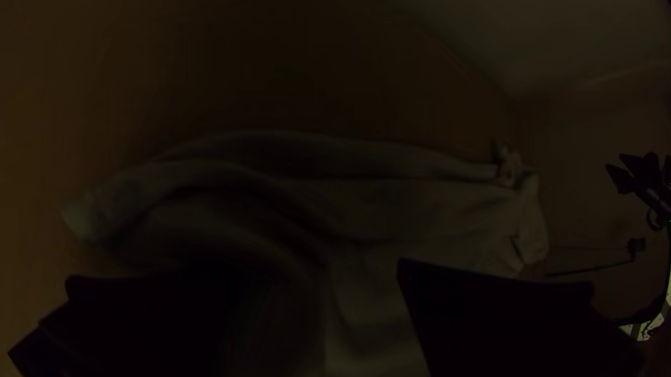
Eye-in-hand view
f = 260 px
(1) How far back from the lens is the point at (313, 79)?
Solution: Around 15.7cm.
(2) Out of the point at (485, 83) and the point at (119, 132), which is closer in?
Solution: The point at (119, 132).
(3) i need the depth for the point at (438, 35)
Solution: Around 33.9cm.
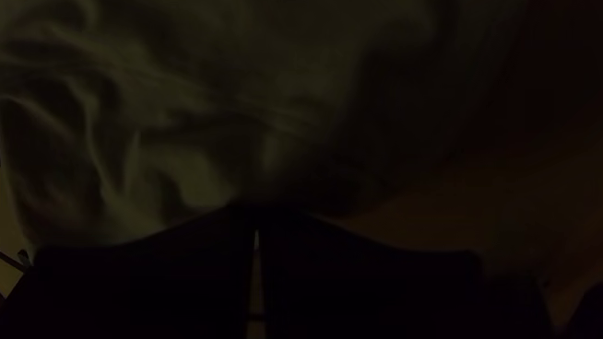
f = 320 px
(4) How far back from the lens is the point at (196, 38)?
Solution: Around 8.7cm.
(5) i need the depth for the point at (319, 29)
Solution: Around 8.5cm.
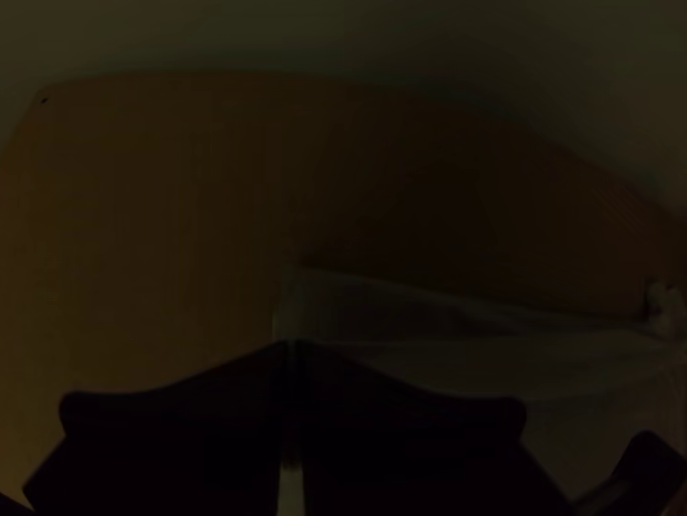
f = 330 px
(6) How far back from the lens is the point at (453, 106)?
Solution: Around 30.0cm.
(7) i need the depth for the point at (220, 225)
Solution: Around 19.2cm.
